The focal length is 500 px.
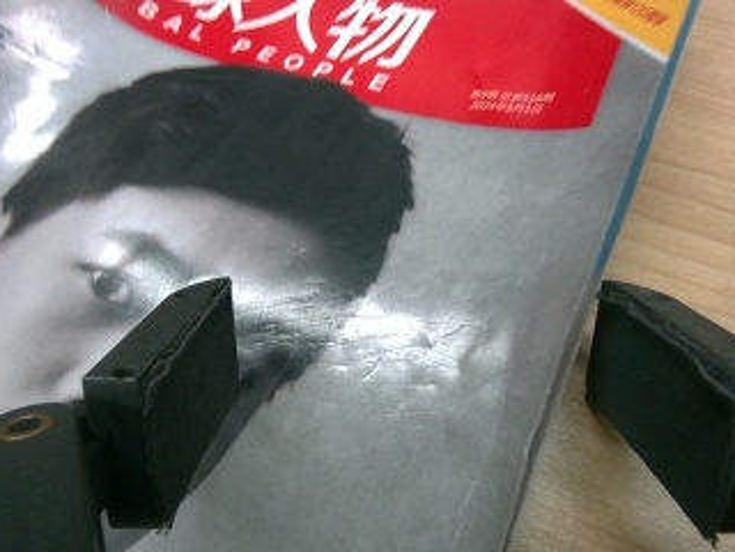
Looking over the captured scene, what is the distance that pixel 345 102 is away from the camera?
0.142 meters

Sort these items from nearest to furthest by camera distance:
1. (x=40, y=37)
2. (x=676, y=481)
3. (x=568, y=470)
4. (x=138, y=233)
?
(x=676, y=481)
(x=568, y=470)
(x=138, y=233)
(x=40, y=37)

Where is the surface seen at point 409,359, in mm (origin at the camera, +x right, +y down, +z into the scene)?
(9, 18, 109)

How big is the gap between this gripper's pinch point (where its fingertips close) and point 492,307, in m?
0.019

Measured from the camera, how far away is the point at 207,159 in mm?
133

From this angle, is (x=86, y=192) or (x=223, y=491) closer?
(x=223, y=491)

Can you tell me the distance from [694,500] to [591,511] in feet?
0.099

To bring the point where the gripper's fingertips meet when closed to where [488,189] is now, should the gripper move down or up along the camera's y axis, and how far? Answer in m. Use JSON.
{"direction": "up", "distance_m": 0.028}

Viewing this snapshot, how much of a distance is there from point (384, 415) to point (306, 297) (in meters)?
0.033

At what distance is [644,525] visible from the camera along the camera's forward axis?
9.1cm

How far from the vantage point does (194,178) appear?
130mm

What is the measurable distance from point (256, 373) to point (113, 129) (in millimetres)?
85

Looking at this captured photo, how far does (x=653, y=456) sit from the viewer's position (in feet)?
0.241

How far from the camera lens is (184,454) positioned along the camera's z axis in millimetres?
70

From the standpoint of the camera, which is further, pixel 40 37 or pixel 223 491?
pixel 40 37

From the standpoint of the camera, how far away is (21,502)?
48 mm

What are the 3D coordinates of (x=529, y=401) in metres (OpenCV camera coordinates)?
(0.033, 0.026, 0.102)

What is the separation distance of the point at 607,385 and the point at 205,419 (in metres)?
0.065

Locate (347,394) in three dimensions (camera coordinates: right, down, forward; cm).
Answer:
(-0.4, 2.5, 10.7)

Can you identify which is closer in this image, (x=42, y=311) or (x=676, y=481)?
(x=676, y=481)

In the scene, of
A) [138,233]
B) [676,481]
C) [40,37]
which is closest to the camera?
[676,481]

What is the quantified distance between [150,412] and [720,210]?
0.420 ft

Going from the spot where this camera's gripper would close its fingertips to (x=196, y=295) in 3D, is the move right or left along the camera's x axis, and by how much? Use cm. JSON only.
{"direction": "left", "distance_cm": 3.8}

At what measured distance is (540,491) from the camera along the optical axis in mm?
95

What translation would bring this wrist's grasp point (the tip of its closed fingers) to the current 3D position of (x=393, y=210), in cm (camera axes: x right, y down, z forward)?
(-0.3, -2.3, 1.4)

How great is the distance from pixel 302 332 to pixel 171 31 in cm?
10.9

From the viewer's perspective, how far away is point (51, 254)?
0.396 feet
